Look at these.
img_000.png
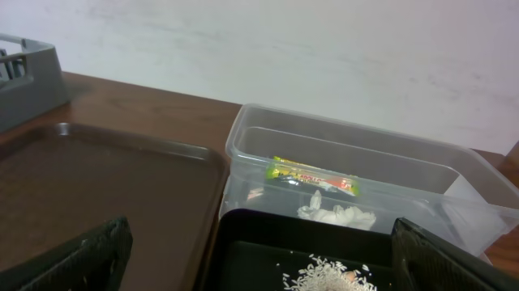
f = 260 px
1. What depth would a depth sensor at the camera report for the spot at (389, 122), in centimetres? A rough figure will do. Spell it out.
Sixty-one centimetres
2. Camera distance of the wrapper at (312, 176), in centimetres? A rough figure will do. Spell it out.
Twenty-six centimetres
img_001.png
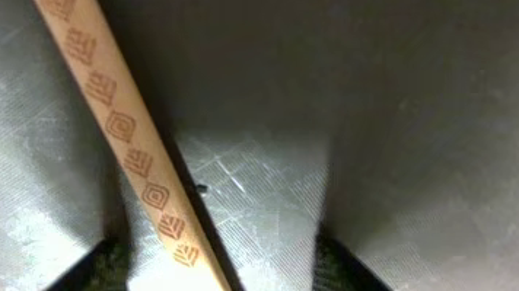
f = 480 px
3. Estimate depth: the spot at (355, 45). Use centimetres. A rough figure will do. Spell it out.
Eight centimetres
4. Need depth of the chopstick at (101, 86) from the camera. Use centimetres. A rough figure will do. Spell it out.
Seven centimetres
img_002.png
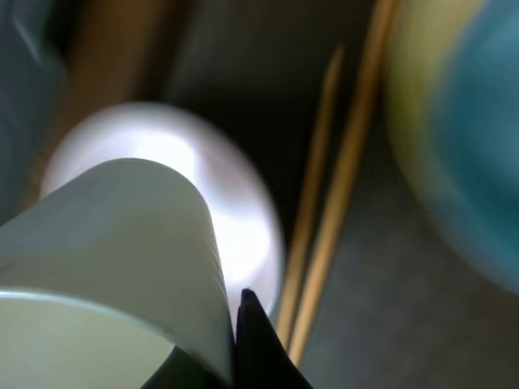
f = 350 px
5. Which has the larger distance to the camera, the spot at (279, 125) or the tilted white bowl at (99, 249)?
The spot at (279, 125)
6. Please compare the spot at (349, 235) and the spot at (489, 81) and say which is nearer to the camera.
The spot at (489, 81)
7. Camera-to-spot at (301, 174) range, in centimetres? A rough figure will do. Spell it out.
Eighteen centimetres
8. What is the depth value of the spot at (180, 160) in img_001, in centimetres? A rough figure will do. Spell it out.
Eight centimetres
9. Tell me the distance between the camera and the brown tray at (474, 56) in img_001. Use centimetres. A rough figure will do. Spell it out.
Eight centimetres
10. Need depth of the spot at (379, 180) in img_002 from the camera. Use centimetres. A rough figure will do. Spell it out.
Seventeen centimetres
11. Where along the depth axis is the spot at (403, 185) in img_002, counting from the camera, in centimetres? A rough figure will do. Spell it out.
Seventeen centimetres
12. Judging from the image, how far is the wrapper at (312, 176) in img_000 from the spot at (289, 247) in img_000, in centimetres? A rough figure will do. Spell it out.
Ten centimetres
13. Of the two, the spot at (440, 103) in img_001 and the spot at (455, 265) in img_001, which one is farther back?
The spot at (455, 265) in img_001
